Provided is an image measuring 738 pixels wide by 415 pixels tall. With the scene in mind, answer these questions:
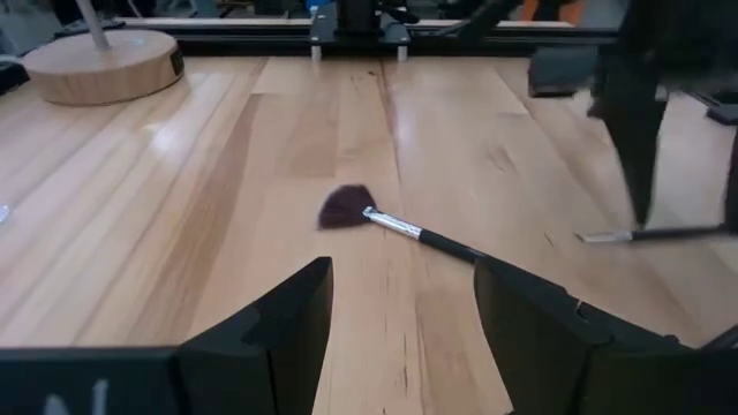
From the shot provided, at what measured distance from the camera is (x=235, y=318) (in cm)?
7.0

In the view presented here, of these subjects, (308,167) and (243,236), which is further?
(308,167)

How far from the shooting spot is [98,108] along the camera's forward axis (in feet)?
1.149

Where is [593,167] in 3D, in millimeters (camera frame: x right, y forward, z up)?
(173, 290, 34)

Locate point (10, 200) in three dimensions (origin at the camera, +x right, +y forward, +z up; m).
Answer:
(-0.241, 0.247, 0.007)

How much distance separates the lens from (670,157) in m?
0.304

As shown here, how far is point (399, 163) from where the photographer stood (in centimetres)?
28.9

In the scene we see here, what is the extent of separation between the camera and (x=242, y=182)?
0.267 metres

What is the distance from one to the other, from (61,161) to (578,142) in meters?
0.416

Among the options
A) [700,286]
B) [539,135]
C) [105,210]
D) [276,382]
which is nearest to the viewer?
[276,382]

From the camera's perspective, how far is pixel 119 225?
23.1cm

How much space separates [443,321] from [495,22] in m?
0.426

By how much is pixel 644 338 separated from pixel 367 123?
29.7cm

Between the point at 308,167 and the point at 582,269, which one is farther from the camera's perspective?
the point at 308,167

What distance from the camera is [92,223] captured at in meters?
0.231

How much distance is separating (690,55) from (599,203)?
0.107 m

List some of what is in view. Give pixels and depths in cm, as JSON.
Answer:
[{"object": "fan brush", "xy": [392, 225], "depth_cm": 23.2}]

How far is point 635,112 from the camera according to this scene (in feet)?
0.630
